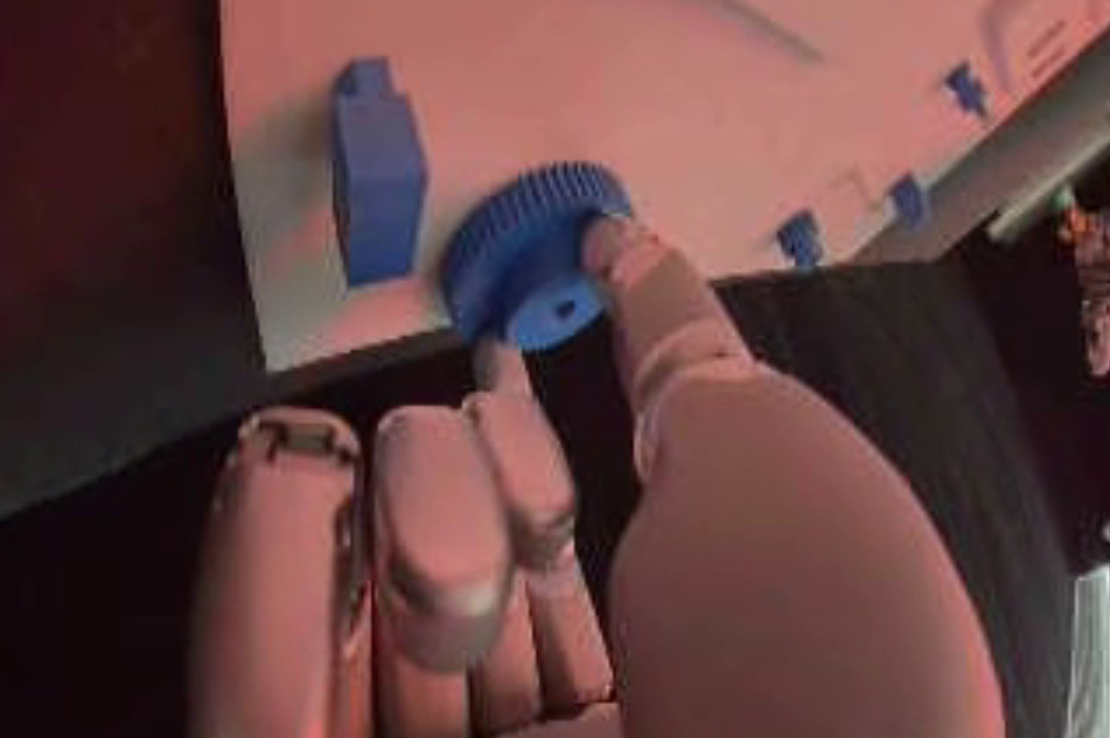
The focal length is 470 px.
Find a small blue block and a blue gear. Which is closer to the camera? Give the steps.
Small blue block: at (376, 141), depth: about 6.4 cm
Blue gear: at (488, 281), depth: about 12.4 cm
Comparison: 6.4 < 12.4
Closer to the camera: small blue block
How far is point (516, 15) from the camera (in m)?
0.07
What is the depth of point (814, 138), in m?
0.16
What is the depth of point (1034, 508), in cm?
166.7
